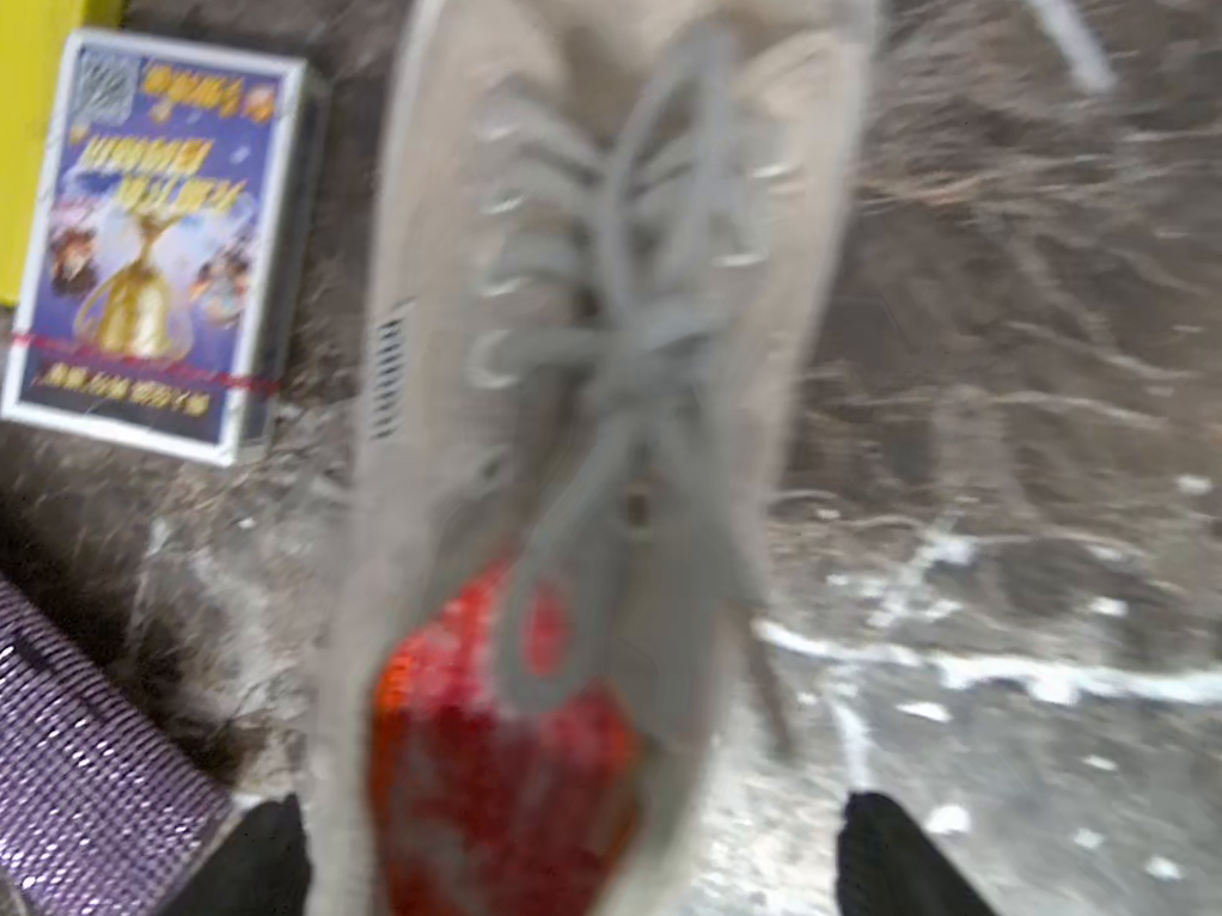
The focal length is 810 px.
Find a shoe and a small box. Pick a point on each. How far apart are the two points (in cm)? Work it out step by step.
Shoe: at (643, 25), depth ≈ 14.3 cm
Small box: at (173, 205), depth ≈ 18.5 cm
Offset across the image ≈ 10.5 cm
Depth offset = 18.5 - 14.3 = 4.2 cm
Straight-line distance = sqrt(offset across the image^2 + depth offset^2) = sqrt(10.5^2 + 4.2^2) = 11.3 cm
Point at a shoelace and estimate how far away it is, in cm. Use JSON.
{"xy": [652, 200], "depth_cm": 13.2}
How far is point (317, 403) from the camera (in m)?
0.200
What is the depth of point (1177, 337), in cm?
17.6
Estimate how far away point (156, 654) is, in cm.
20.3
